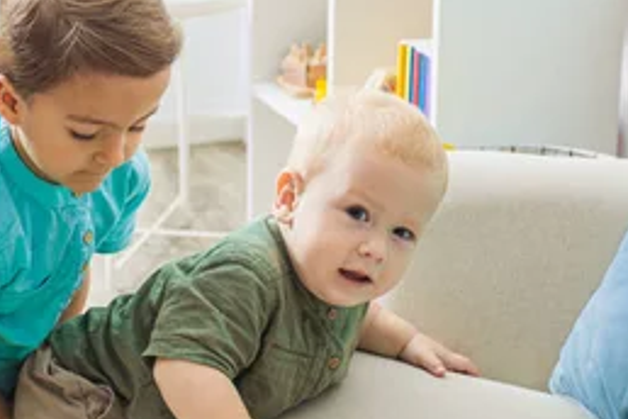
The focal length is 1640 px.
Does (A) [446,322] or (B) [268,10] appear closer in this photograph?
(A) [446,322]

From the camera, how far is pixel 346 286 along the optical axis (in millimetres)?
1647

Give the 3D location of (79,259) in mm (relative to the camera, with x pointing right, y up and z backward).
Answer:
(-238, -51, -1662)

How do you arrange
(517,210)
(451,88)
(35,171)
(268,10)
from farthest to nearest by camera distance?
(268,10)
(451,88)
(517,210)
(35,171)

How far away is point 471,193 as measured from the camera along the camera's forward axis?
1929 mm

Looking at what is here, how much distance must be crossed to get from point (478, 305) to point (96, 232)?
48cm

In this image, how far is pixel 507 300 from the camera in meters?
1.93

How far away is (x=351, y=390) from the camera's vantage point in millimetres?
1779

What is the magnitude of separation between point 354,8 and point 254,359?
1.35m

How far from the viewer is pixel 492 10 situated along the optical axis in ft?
8.15

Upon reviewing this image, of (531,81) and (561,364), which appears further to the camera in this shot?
(531,81)

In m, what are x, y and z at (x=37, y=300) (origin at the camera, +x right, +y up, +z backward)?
(-0.28, -0.09, -1.65)

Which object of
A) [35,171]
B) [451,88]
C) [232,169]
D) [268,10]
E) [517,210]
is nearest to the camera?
[35,171]

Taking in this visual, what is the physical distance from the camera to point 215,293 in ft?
5.31

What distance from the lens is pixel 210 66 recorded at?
13.9 feet

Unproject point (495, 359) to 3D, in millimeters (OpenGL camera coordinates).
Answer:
(213, -176, -1942)

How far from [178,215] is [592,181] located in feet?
6.16

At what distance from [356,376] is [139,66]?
50cm

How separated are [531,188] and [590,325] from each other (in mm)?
220

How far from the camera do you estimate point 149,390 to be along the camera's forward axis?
1637mm

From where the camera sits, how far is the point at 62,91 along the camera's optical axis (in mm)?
1487

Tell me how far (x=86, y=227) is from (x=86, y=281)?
17cm

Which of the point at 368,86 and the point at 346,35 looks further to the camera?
the point at 346,35
